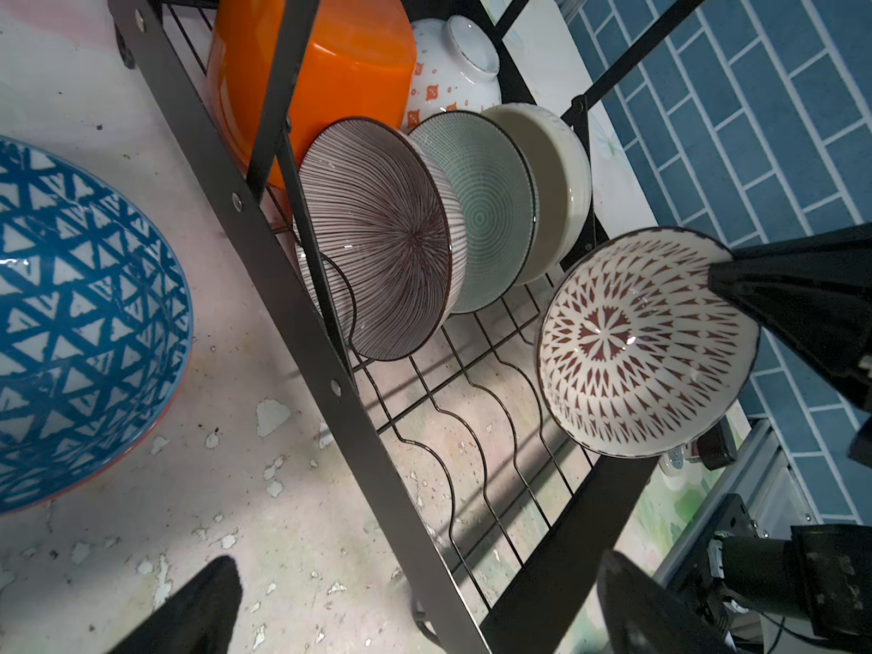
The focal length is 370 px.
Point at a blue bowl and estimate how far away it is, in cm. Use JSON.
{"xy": [49, 307], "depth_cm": 15.6}
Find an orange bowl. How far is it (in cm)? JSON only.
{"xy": [361, 53], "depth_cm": 18.0}
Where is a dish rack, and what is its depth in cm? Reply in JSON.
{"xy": [485, 355], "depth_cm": 28.4}
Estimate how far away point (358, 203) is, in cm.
21.9
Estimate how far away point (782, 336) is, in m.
0.172
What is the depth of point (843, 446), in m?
0.526
